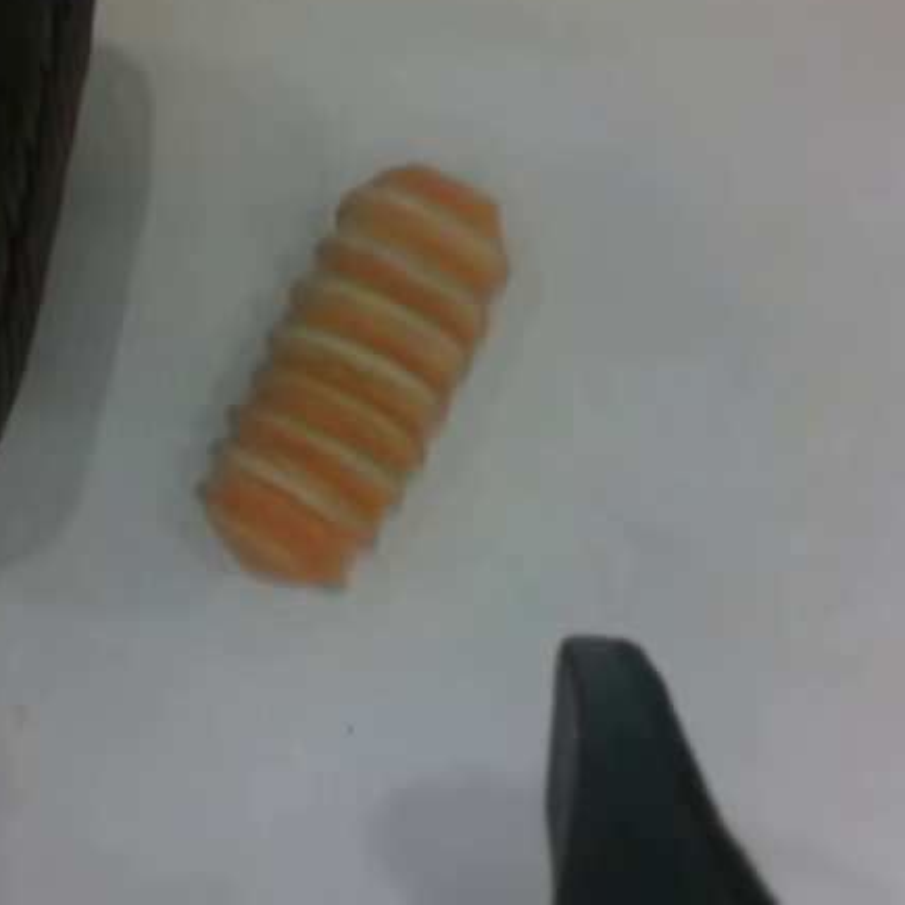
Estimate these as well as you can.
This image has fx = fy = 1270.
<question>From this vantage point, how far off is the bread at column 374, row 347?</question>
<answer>about 40 centimeters</answer>
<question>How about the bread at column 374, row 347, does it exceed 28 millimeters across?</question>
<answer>yes</answer>
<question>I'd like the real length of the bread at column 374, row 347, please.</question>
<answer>about 14 centimeters</answer>
